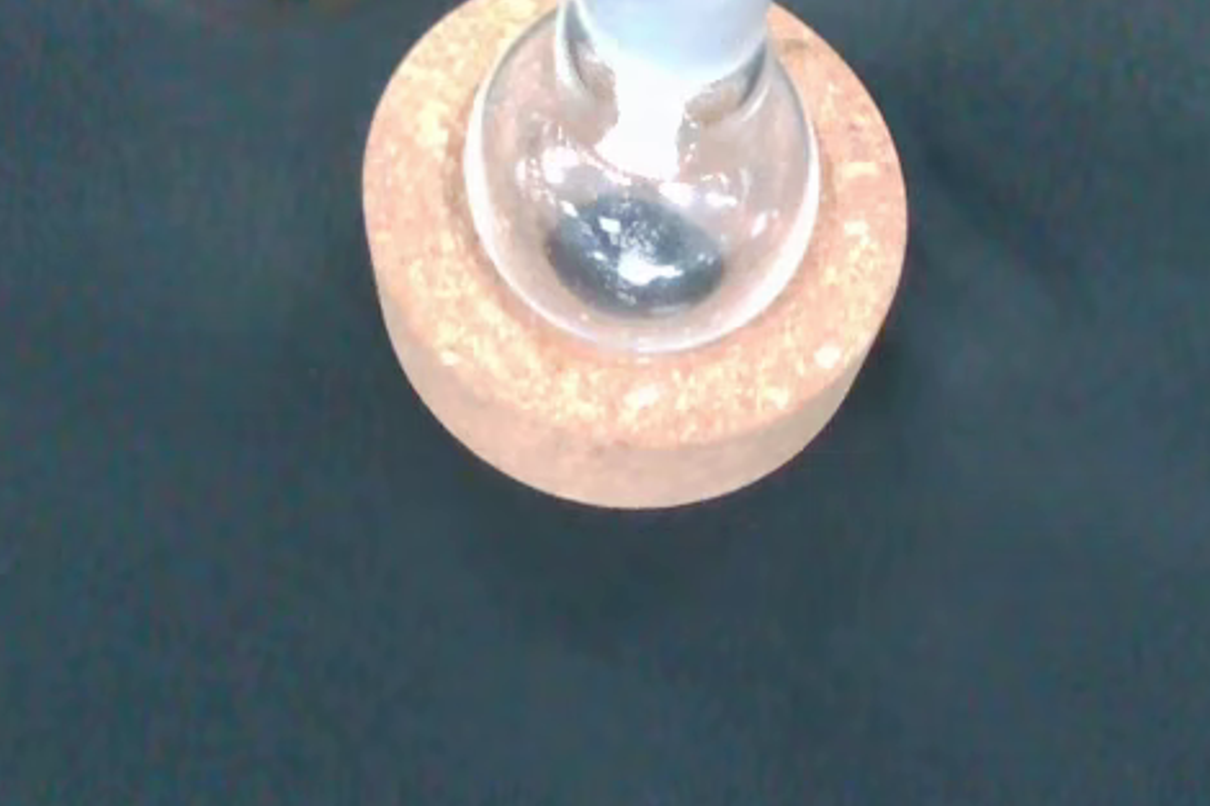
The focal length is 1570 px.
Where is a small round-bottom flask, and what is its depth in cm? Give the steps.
Position in the image: (639, 137)
Edge pixels: (467, 154), (814, 154)
Apparent size = 814 - 467 = 347 px
True size ≈ 4.8 cm
Depth = focal length · true size / apparent size = 1570 · 4.8 / 347 = 21.7 cm
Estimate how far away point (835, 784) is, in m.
0.24
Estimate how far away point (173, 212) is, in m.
0.24
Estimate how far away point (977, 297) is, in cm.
26.5
